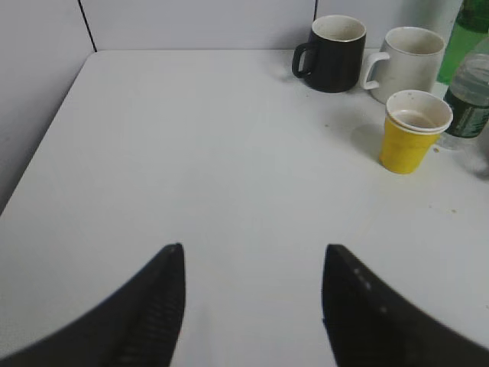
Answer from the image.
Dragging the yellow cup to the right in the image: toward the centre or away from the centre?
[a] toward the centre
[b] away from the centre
[b]
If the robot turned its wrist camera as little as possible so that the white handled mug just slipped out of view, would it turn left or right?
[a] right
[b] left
[b]
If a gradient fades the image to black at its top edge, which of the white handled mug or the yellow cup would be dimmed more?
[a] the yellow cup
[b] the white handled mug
[b]
